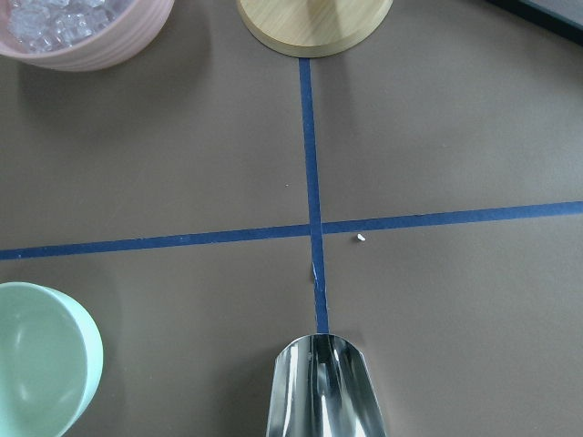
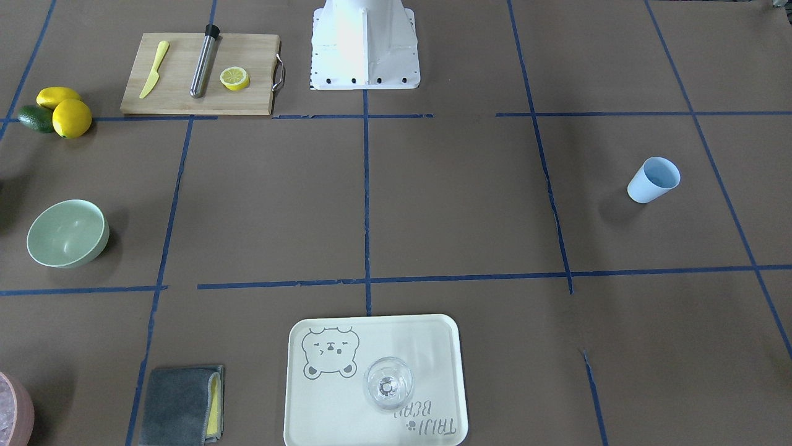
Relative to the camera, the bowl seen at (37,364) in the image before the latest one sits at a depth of 15.1 in.
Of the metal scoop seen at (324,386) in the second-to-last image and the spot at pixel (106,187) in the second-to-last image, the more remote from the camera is the spot at pixel (106,187) in the second-to-last image.
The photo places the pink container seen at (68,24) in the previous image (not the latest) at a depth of 15.0 in.
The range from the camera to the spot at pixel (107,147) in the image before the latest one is 15.9 in.
